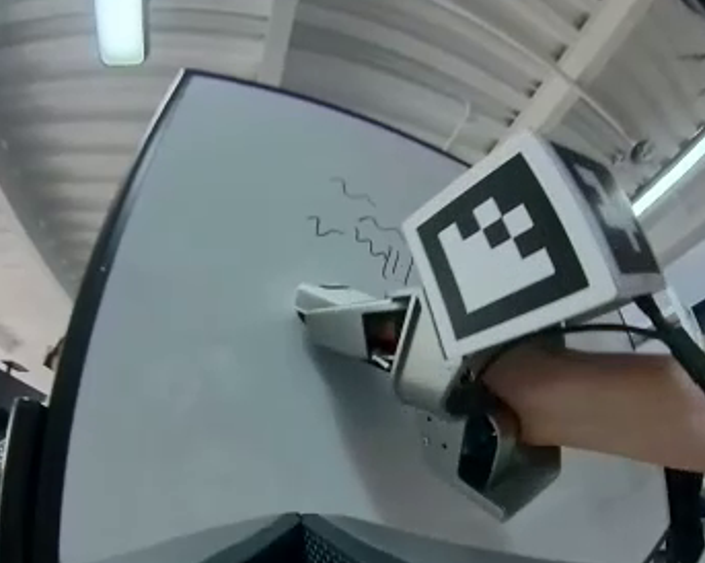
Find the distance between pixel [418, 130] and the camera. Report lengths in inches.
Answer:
Approx. 76.9 in.
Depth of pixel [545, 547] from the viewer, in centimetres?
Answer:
Approx. 25.6 cm.
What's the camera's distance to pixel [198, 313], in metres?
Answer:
Approx. 0.233 m.
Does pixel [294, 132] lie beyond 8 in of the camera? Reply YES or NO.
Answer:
YES.
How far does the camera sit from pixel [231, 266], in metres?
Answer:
Approx. 0.274 m.
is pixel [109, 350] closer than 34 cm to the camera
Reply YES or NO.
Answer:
YES.
